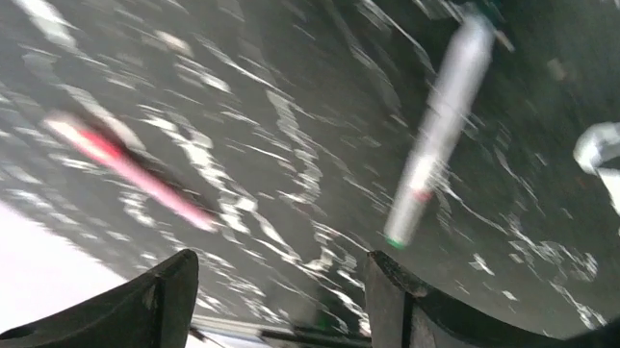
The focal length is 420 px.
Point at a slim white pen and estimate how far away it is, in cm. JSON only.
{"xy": [466, 62], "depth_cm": 13.1}
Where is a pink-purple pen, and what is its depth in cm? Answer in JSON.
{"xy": [64, 123], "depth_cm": 25.2}
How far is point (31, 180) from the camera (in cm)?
38.2
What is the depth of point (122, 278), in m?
0.588
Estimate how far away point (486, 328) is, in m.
0.076
